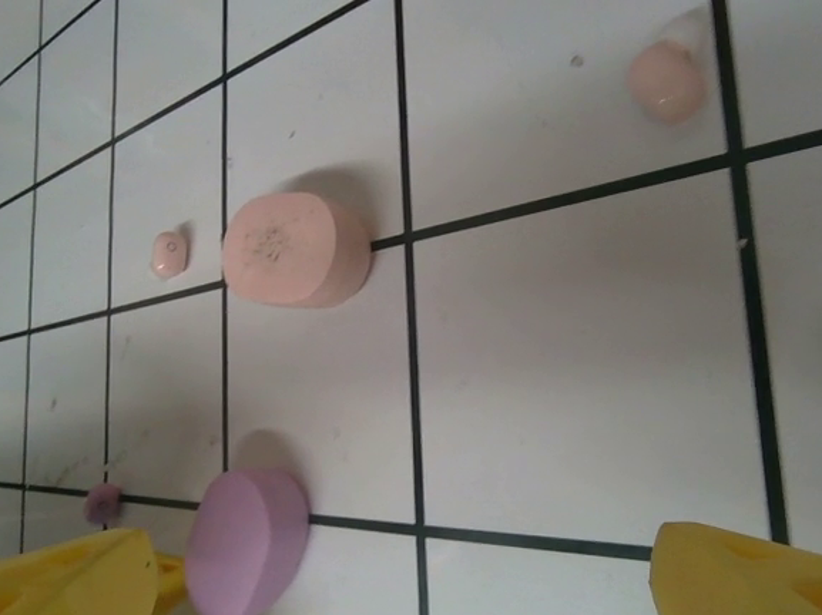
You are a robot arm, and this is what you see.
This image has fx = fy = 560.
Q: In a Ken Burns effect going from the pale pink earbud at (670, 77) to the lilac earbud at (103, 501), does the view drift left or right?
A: left
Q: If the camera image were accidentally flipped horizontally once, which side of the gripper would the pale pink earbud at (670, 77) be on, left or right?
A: left
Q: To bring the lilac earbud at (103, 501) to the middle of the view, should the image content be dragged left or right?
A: right
